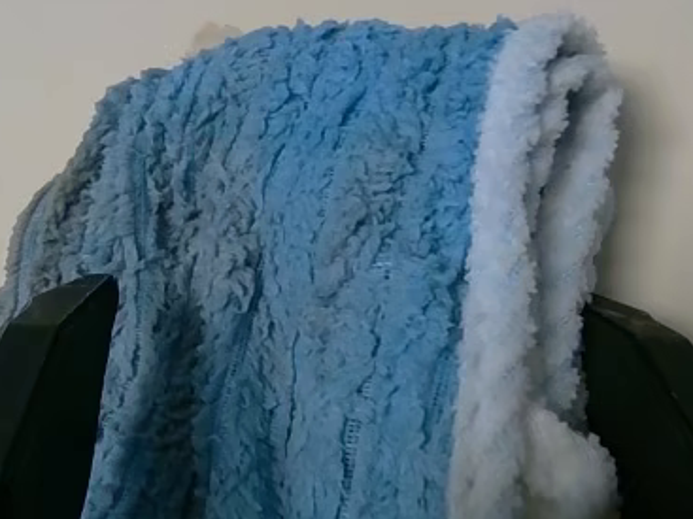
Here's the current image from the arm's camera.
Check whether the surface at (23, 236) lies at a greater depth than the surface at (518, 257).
yep

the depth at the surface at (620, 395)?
0.100 meters

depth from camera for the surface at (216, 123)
0.124 meters

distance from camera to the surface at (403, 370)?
0.106 meters

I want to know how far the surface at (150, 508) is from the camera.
0.113 meters

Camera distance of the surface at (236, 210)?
0.119 meters

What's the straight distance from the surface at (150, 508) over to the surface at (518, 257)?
0.067 meters

